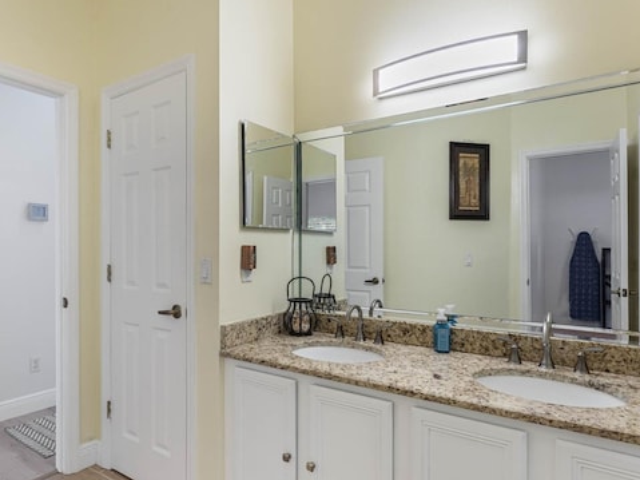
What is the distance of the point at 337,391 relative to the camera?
4.99 ft

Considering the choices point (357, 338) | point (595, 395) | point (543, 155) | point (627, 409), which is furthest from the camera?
point (357, 338)

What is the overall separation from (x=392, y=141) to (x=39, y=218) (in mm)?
2718

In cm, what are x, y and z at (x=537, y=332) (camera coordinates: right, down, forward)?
(87, 37, 171)

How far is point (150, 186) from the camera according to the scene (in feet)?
6.94

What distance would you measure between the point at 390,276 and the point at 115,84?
1.81 metres

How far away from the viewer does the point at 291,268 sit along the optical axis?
2.29 meters

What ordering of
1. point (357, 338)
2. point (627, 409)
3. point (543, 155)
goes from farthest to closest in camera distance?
1. point (357, 338)
2. point (543, 155)
3. point (627, 409)

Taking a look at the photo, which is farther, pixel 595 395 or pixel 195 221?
pixel 195 221

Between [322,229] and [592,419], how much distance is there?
144cm

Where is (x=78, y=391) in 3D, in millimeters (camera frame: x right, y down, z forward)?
(-1356, 846, 2241)

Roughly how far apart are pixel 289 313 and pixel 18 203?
233 cm

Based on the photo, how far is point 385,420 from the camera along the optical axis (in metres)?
1.42

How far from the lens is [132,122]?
2.21 metres

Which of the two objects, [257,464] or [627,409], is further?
[257,464]

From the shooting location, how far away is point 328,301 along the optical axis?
2220 millimetres

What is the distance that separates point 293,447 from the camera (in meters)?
1.62

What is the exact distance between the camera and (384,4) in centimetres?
210

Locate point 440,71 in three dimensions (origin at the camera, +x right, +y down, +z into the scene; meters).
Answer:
(0.53, -0.75, 1.92)

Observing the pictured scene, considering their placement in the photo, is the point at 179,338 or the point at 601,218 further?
the point at 179,338

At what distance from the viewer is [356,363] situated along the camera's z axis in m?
1.76

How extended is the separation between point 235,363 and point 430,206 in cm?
114

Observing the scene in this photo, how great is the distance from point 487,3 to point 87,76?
2.10 metres
